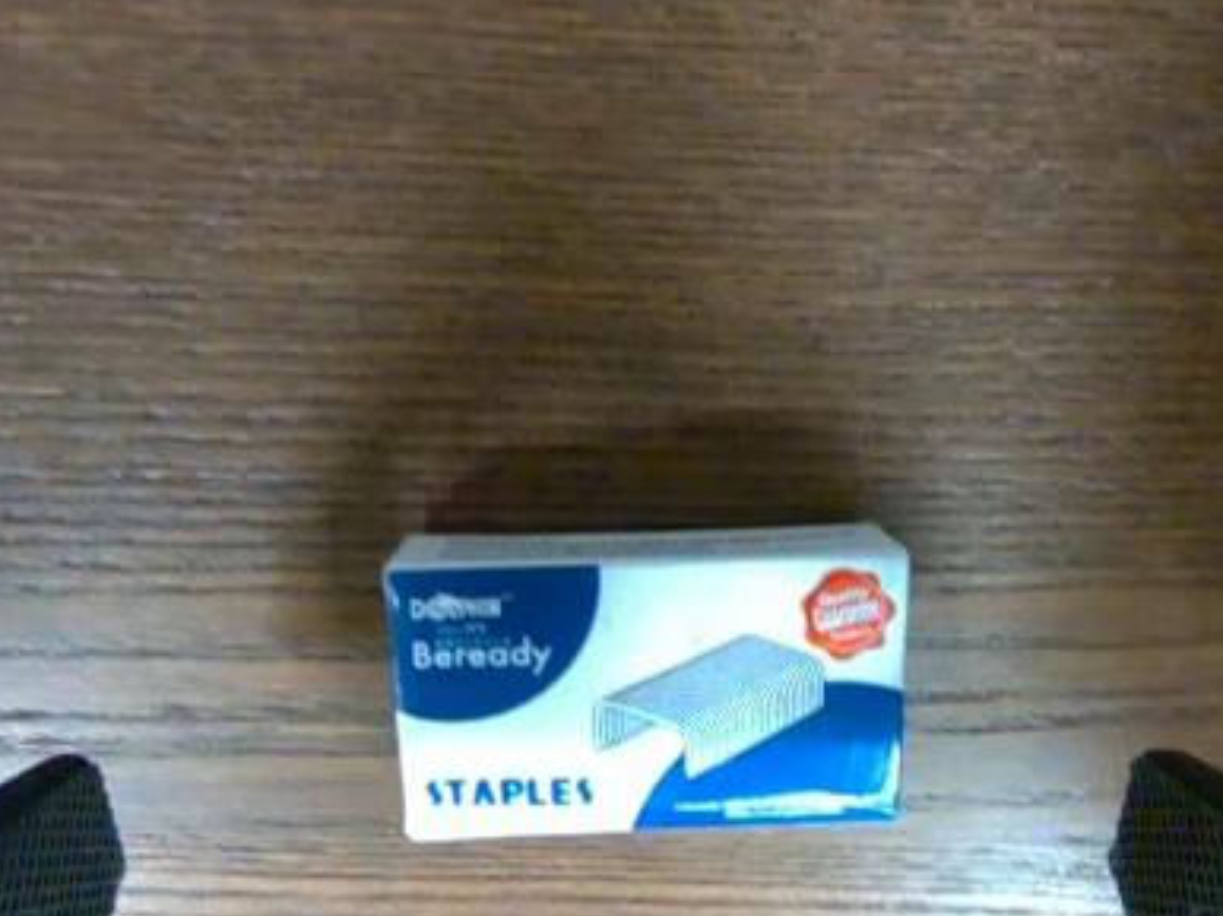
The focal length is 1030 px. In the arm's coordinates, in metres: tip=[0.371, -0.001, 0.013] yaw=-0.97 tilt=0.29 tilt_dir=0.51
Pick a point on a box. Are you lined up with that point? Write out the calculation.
Box: pixel (651, 676)
Spot straight below the gripper: (619, 764)
Offset right in the image ~ 0.003 m
Offset up in the image ~ 0.010 m
Image right, in the arm's axes = (cos(yaw), sin(yaw)) = (cos(-0.97), sin(-0.97)) = (0.565, -0.825)
Image up, in the arm's axes = (-sin(yaw), cos(yaw)) = (0.825, 0.565)
Move = offset right * image right + offset up * image up = 0.003 * (0.565, -0.825) + 0.010 * (0.825, 0.565) = (0.010, 0.003) m
Target = tip + move = (0.371, -0.001) + (0.010, 0.003) = (0.381, 0.002) m
Distance to move = sqrt(0.010**2 + 0.003**2) = 0.010 m
Lined up (within 0.02 m)? 0.010 < 0.02, so yes
